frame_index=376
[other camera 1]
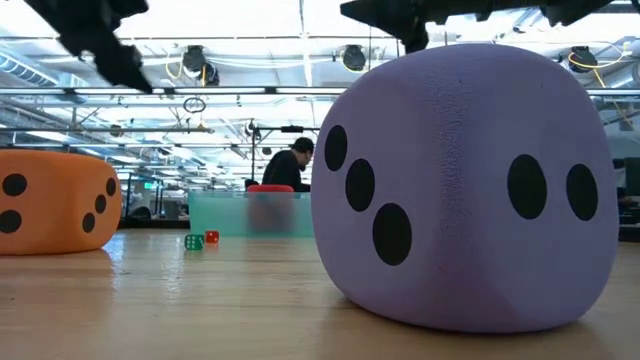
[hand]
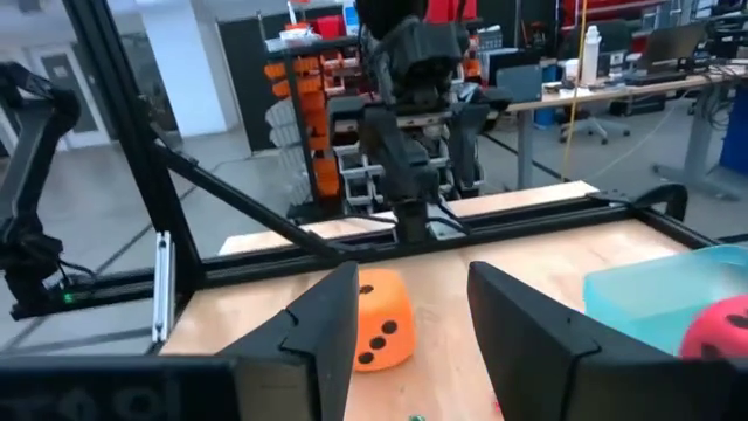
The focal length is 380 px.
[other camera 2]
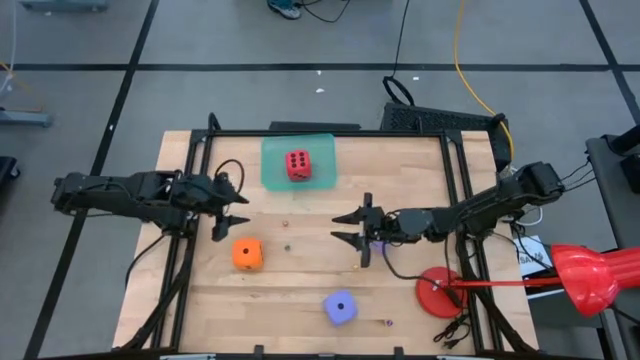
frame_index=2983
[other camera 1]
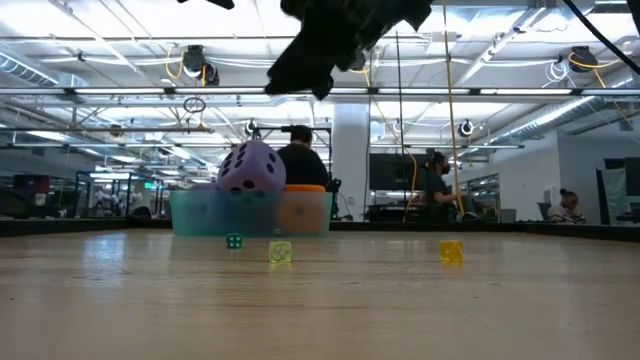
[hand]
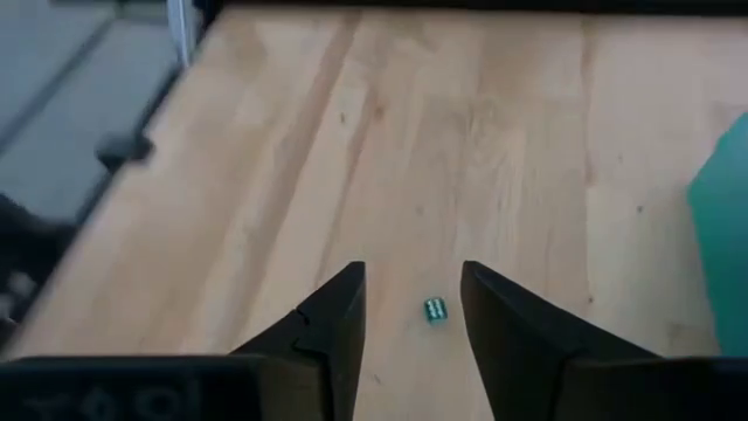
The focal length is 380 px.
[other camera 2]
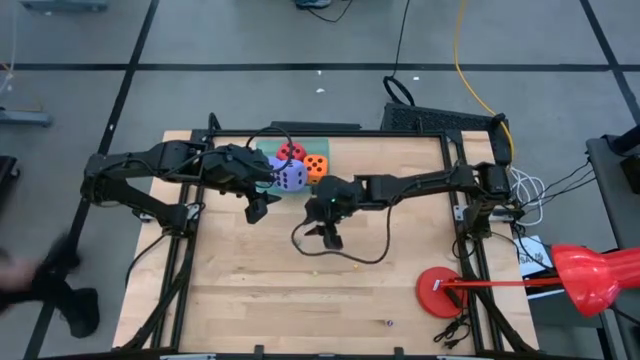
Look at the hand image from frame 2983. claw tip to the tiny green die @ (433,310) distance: 162 millimetres.
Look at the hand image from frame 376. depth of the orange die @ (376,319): 373 millimetres.
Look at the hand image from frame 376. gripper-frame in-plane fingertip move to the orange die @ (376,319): Left by 10 millimetres; down by 173 millimetres.
